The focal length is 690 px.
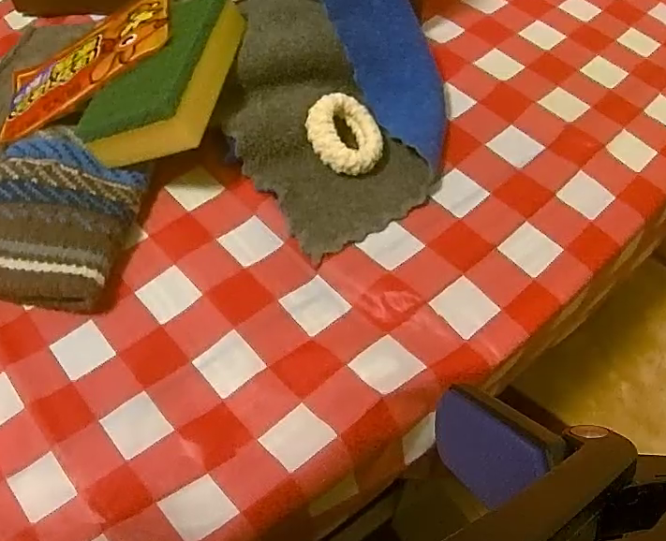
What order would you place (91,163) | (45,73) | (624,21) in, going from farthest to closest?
(624,21) → (45,73) → (91,163)

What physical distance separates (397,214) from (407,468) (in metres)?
0.136

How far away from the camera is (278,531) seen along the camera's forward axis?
30.0 centimetres

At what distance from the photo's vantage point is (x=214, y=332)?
0.348 m

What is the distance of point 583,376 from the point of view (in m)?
0.543

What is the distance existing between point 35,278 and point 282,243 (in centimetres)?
13.4

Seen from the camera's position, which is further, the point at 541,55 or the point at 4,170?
the point at 541,55

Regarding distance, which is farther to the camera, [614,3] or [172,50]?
[614,3]

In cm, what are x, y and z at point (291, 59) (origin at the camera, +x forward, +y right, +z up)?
(40.7, -2.3, 12.6)

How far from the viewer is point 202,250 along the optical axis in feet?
1.243

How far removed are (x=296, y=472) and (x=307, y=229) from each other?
13.5 cm

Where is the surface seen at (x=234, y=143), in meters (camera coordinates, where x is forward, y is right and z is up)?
(0.392, -0.055, 0.072)

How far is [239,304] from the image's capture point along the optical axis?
14.07 inches

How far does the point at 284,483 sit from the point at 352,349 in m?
0.074

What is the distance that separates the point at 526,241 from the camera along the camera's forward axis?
1.225 feet

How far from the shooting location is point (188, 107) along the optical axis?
0.357 m

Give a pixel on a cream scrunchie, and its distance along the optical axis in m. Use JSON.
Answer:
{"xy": [344, 133], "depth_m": 0.415}

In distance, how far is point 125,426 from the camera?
1.039 ft
